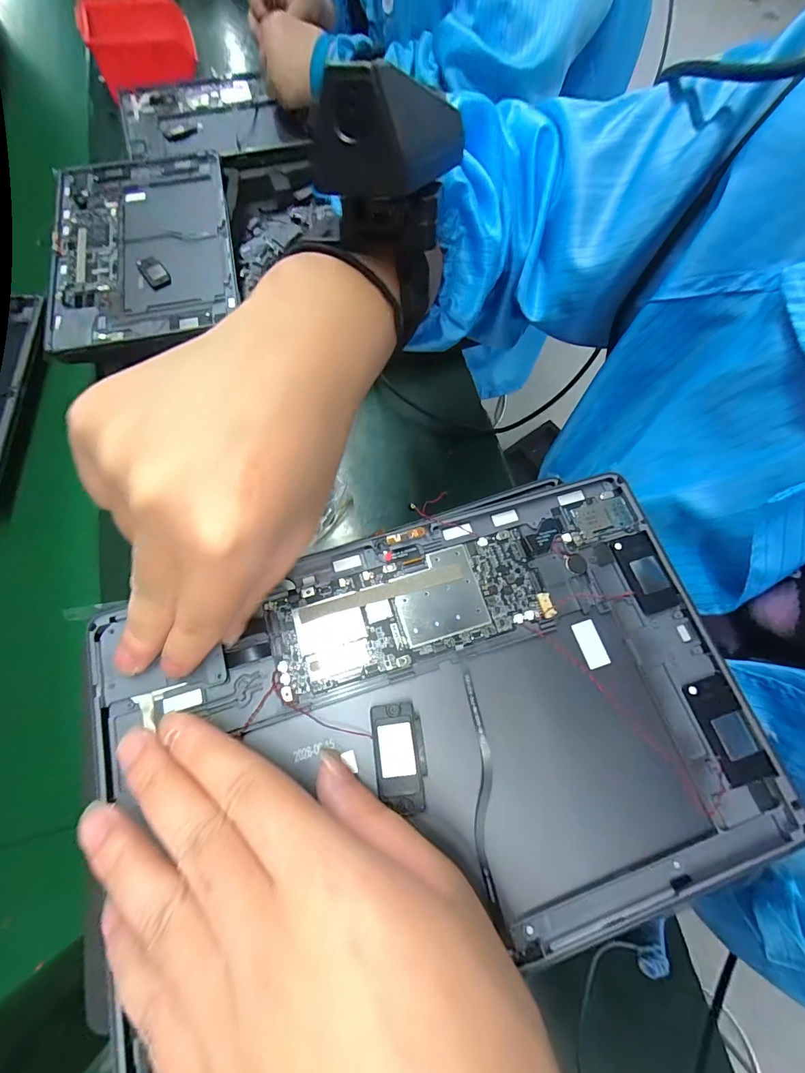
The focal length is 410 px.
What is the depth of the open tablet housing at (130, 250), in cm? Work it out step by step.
Opposite edges: (125, 161), (125, 366)
True size ≈ 20.4 cm
Size in the image = 366 - 161 = 205 px
Distance from the camera = focal length * true size / size in the image = 410 * 20.4 / 205 = 40.8 cm
